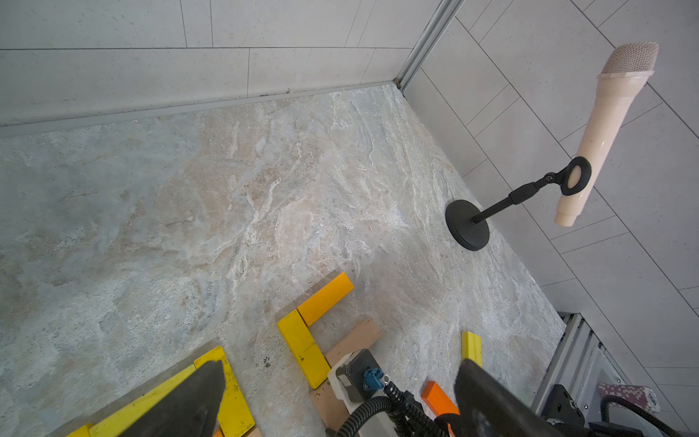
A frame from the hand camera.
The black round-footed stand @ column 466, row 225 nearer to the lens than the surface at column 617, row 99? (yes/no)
no
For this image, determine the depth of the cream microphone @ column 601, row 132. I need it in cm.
33.5 cm
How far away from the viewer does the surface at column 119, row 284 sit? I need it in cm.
27.4 cm
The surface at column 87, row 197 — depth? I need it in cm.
29.4 cm
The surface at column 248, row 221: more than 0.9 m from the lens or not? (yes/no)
no
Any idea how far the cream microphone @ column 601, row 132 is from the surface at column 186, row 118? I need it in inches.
23.8 in
